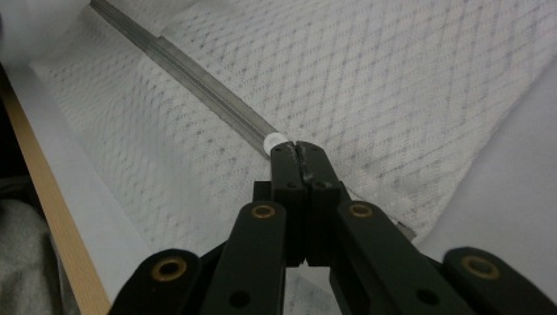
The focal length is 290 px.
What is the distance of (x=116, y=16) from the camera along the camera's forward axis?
0.22m

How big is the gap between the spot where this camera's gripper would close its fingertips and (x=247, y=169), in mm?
27

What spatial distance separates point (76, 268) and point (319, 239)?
152 mm

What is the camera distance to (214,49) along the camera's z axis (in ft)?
0.56

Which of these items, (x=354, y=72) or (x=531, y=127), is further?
(x=354, y=72)

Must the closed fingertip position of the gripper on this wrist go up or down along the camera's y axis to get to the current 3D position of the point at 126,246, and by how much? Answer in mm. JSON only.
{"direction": "down", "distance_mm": 40}

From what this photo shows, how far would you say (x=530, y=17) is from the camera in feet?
0.38

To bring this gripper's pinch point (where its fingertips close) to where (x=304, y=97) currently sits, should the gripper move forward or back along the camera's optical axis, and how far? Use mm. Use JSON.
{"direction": "forward", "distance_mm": 26}

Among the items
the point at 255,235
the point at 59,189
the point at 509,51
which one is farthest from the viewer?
the point at 59,189

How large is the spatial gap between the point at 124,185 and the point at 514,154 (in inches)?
7.22

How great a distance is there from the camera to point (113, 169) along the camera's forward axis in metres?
0.17

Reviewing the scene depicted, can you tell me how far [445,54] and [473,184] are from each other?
57 mm

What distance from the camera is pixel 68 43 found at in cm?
24.4

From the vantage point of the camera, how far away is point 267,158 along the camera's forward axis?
125 millimetres

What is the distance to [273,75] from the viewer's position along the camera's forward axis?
0.490 feet

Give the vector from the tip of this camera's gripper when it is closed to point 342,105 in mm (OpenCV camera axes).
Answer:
(20, -30, 18)

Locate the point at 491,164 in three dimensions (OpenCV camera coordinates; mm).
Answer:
(78, 3, 104)

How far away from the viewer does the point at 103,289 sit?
0.465ft

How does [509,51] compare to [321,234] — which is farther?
[509,51]

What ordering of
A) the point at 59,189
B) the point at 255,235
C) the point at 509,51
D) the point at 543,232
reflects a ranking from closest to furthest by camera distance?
the point at 255,235
the point at 543,232
the point at 509,51
the point at 59,189

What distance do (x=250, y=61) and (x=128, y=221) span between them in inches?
4.30

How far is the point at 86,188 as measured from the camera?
0.566ft

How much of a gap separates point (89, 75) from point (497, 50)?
253mm

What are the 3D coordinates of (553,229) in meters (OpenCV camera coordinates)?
(0.089, 0.023, 0.092)

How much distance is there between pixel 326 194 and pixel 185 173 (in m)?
0.10

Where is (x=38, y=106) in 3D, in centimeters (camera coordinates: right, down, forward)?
(-19.1, -4.0, 22.6)

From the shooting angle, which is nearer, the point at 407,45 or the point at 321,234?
the point at 321,234
